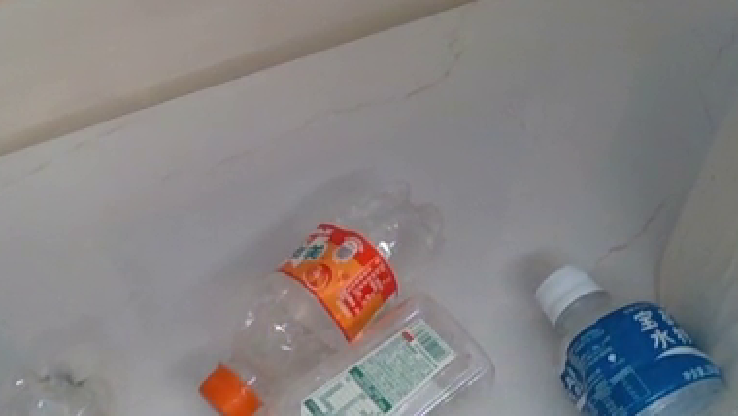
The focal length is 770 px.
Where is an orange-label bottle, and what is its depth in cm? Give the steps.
Location: (338, 265)
Opposite edges: (319, 300), (372, 246)
Apparent size = sqrt((372 - 319)^2 + (300 - 246)^2) = 76 px
Actual size ≈ 4.0 cm
Distance from the camera = focal length * actual size / apparent size = 770 * 4.0 / 76 = 40.5 cm
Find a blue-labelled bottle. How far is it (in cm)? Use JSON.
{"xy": [649, 391], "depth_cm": 33.9}
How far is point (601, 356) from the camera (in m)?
0.355
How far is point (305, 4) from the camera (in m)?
0.530
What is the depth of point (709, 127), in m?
0.489
